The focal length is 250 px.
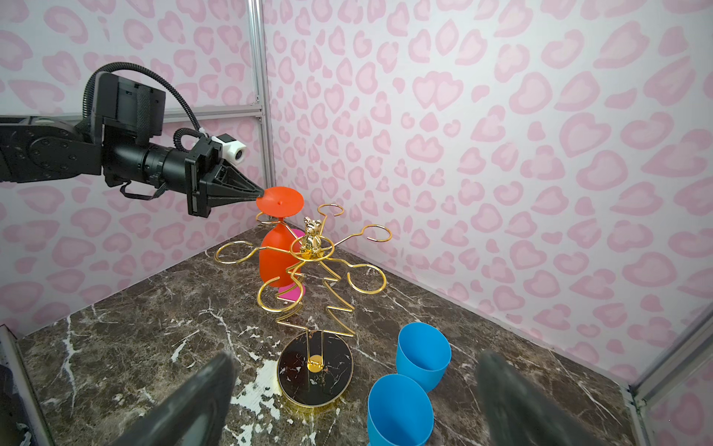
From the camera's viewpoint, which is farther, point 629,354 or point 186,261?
point 186,261

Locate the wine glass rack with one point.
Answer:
[331,371]

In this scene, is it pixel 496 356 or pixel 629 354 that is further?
pixel 629 354

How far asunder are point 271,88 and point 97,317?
0.77 meters

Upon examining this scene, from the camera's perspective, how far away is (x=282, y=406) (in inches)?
18.19

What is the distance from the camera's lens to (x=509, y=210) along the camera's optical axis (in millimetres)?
596

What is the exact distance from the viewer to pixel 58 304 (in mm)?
621

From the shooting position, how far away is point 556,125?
1.640 ft

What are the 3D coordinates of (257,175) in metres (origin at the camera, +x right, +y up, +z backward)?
(-0.381, 0.180, -0.986)

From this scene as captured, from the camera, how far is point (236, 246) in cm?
85.1

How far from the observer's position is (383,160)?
2.404 ft

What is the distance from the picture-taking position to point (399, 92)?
645 millimetres

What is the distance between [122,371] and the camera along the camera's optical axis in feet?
1.62

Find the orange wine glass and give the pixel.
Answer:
(274, 262)

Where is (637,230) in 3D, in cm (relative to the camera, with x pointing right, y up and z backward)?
(55.1, -1.2, -48.3)

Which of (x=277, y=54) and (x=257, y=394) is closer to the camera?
(x=257, y=394)

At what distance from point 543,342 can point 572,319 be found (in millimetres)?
88

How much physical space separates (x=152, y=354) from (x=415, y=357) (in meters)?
0.54

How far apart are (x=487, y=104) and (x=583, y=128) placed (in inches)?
7.06
